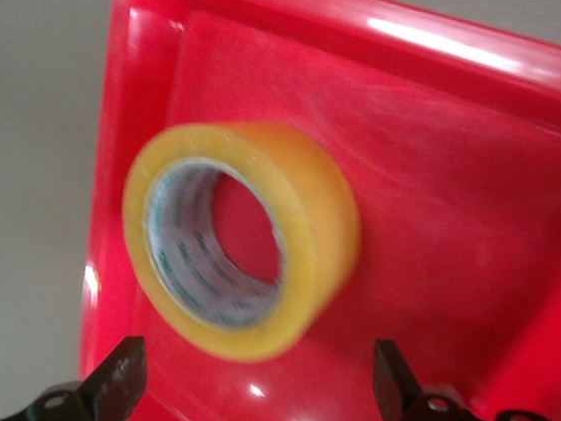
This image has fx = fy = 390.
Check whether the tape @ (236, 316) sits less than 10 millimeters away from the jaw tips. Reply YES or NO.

NO

